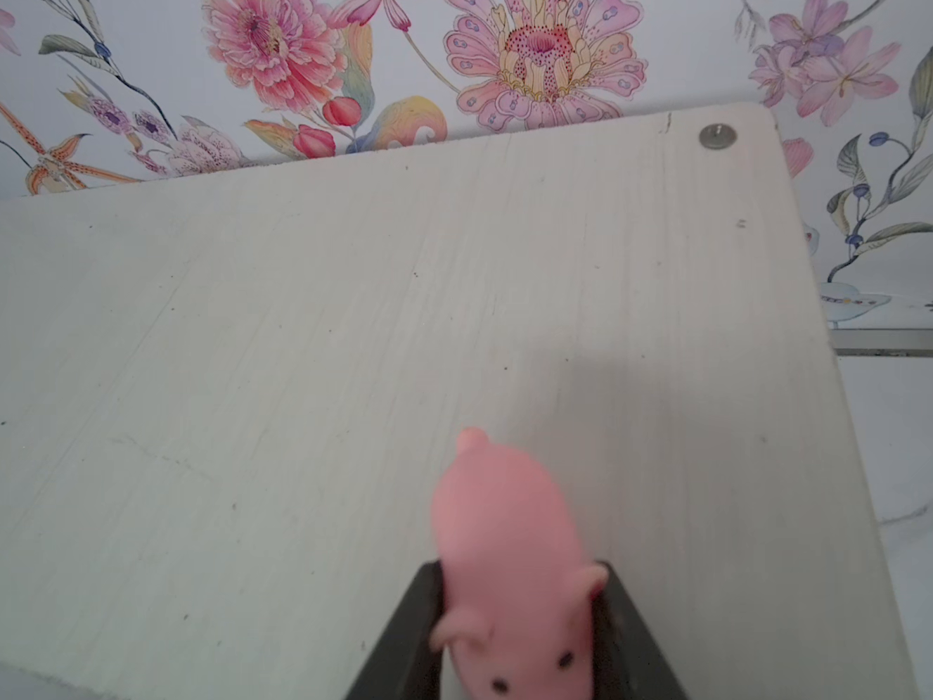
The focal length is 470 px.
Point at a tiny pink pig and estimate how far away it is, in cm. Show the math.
Pixel: (509, 541)
Edges: (444, 583), (606, 579)
Apparent span = sqrt((606 - 444)^2 + (583 - 579)^2) = 162 px
Physical span ≈ 2.9 cm
Distance from the camera = focal length * physical span / apparent span = 470 * 2.9 / 162 = 8.4 cm
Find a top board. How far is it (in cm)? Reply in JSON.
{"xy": [292, 395], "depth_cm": 15.2}
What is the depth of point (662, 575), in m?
0.098
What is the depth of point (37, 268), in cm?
24.2
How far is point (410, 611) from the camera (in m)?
0.081
